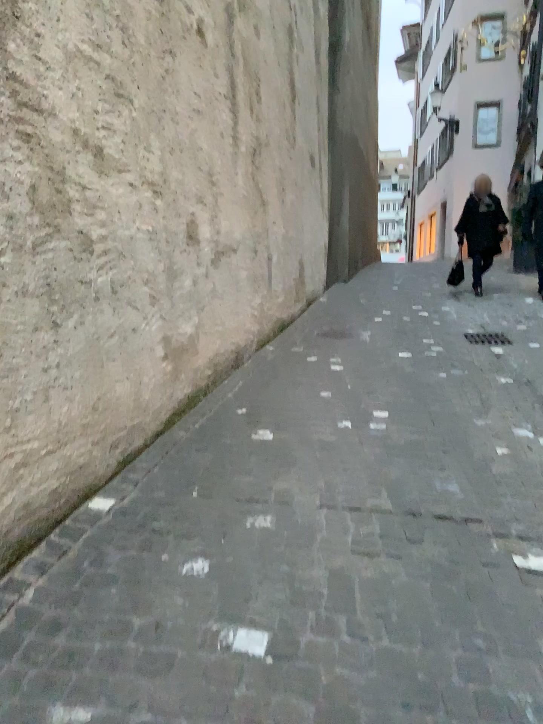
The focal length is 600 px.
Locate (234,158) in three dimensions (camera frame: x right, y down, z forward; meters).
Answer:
(-0.25, -1.37, 4.21)

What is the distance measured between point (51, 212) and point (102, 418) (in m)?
0.85

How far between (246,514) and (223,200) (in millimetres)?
2346

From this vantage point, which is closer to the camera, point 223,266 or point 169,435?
point 169,435

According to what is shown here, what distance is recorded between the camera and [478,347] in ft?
16.0

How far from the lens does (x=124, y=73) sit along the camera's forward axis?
8.56 ft

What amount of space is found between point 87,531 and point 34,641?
54 centimetres

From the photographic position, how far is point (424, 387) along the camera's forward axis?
382 cm

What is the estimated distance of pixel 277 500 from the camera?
2.40 m

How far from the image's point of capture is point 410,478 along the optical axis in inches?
103

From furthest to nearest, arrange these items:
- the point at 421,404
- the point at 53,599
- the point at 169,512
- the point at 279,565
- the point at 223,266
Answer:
the point at 223,266, the point at 421,404, the point at 169,512, the point at 279,565, the point at 53,599

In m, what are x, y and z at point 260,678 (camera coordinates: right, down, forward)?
(-0.03, 0.81, 1.50)

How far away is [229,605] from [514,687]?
2.57ft

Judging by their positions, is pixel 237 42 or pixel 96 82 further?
pixel 237 42

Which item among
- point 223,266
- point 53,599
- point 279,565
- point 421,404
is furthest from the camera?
point 223,266

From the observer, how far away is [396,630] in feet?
5.49

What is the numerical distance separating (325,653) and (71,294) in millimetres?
1490

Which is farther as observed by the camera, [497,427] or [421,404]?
[421,404]

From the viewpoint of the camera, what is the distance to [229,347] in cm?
418

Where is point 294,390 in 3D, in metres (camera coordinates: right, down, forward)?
(0.15, 0.22, 3.71)

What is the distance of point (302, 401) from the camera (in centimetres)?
353

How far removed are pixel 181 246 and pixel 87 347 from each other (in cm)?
110

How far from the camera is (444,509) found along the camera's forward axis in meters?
2.35
